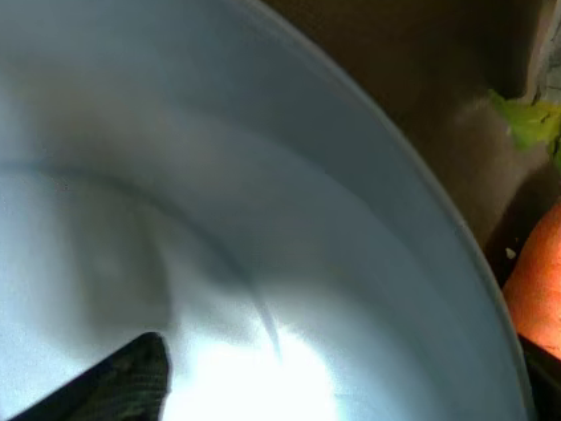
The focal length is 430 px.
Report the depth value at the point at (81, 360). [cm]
11.1 centimeters, roughly.
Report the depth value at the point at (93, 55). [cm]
8.9 centimeters, roughly.
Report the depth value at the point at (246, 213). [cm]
10.0 centimeters, roughly.
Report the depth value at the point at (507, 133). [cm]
10.2 centimeters, roughly.
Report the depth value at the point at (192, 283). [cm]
10.7 centimeters, roughly.
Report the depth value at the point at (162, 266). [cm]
10.6 centimeters, roughly.
